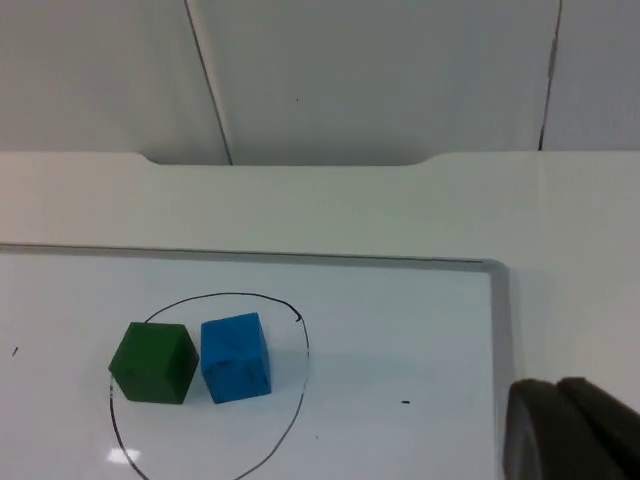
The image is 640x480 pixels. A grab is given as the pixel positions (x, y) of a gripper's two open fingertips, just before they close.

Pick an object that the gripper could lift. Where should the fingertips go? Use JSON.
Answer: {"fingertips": [[196, 370], [279, 353]]}

